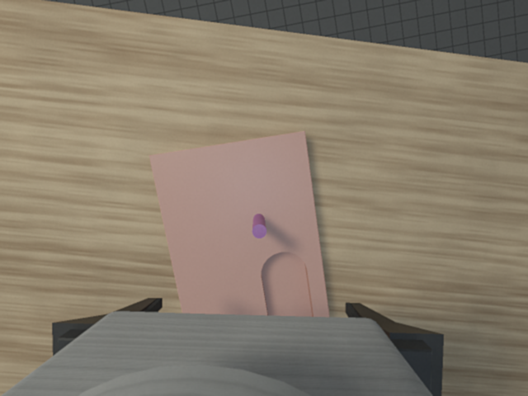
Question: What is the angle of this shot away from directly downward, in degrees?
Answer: about 7 deg

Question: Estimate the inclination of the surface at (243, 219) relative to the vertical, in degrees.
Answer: about 90 deg

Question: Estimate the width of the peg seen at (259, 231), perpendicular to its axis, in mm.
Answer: about 8 mm

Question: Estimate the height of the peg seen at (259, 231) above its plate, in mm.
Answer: about 33 mm

